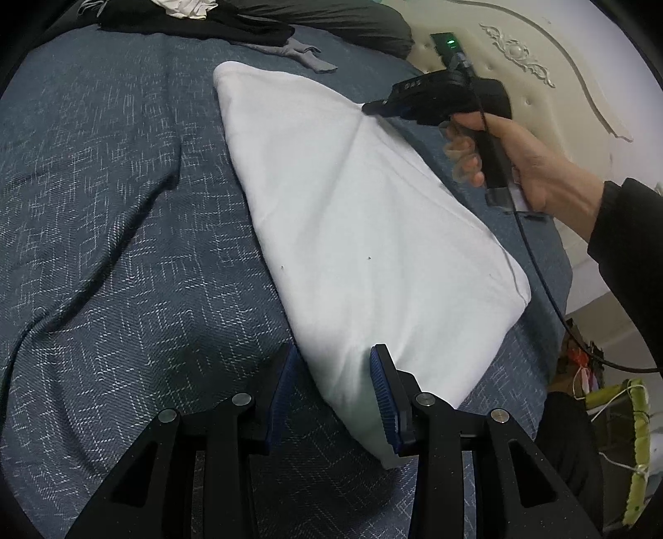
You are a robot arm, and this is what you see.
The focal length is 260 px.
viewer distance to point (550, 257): 0.420m
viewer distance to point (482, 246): 0.201m
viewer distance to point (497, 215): 0.331m
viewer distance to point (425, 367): 0.133m
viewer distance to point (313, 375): 0.122m
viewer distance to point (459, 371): 0.137m
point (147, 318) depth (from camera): 0.100m
